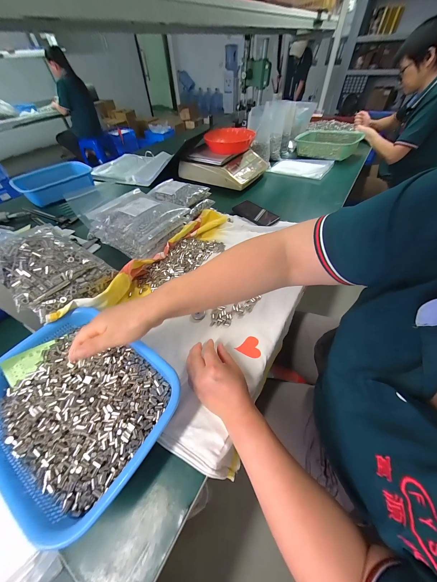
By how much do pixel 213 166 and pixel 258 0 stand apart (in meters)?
0.451

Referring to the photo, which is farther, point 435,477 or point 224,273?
point 224,273

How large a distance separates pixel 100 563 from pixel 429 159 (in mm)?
1945

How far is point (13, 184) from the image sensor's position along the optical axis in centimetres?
82.4

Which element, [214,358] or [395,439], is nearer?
[395,439]

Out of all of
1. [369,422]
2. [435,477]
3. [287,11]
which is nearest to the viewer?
[435,477]

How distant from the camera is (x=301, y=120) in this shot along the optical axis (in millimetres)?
1080

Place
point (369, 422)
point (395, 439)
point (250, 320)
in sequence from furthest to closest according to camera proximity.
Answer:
point (250, 320), point (369, 422), point (395, 439)

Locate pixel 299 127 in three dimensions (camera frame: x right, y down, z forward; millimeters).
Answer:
(426, -867, 1081)

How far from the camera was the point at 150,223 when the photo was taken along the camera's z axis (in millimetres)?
528

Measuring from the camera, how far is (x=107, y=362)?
339 mm

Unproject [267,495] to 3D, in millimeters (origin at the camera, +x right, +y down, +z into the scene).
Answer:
(57, 238, 238)

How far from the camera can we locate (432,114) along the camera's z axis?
2.844 feet

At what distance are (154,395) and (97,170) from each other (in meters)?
1.190

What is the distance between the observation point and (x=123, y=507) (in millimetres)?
268

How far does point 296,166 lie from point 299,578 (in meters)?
1.184

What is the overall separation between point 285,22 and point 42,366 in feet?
4.612

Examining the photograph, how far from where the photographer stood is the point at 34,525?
211 millimetres

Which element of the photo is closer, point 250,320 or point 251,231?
point 250,320

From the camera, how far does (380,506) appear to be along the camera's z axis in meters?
0.180

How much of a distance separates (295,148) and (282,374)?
1167 mm

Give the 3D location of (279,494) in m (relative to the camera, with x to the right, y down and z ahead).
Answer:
(0.069, 0.233, 0.233)

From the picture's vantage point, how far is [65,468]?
0.835 feet
